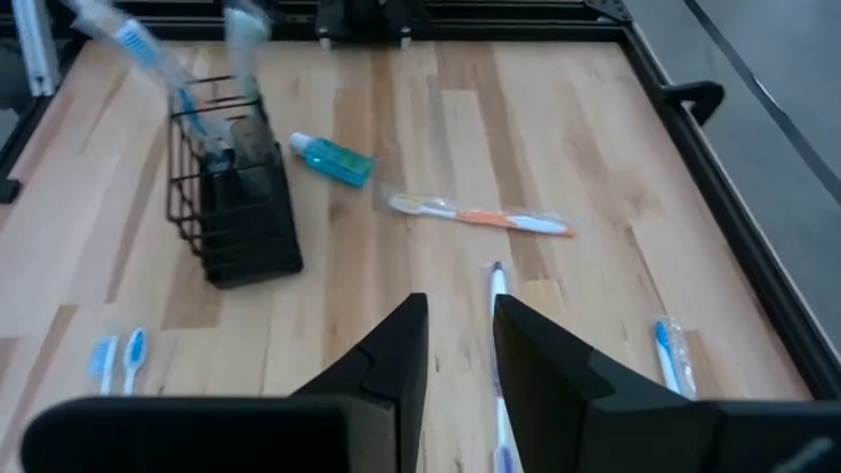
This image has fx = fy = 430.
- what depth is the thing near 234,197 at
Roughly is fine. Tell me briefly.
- Close to 41 centimetres.
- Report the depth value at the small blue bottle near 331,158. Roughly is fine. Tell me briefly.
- Depth: 44 centimetres.
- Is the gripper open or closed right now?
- The gripper is open, with a gap between its two fingers.
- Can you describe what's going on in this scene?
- A black gripper is held over a wooden tabletop with a dark frame around it. Several toothbrushes, some in clear wrappers, are spread over the table along with a small bottle of blue-green liquid. A black wire holder toward the left has more wrapped items standing in it.
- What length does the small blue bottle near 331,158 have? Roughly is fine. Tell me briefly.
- Best guess, 9 centimetres.
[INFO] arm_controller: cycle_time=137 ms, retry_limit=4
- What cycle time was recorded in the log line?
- 137 ms
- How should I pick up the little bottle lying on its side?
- Grip it gently around its body.
